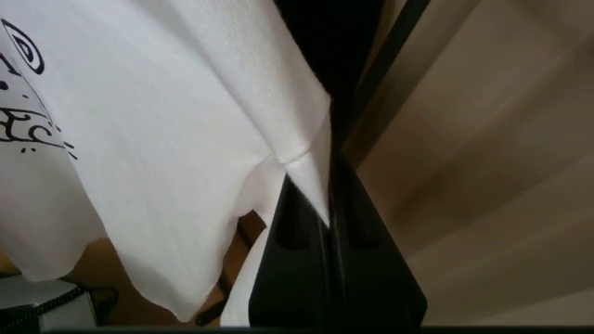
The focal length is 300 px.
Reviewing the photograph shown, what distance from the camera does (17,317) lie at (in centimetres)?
64.0

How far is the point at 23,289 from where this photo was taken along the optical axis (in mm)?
672

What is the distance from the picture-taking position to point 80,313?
682 millimetres

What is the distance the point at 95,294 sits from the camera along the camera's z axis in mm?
727

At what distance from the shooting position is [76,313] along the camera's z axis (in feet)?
2.230

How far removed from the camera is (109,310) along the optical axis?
754mm

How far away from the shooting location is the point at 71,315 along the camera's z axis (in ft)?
2.208

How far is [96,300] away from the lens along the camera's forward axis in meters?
0.721

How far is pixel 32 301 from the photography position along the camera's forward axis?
2.170ft
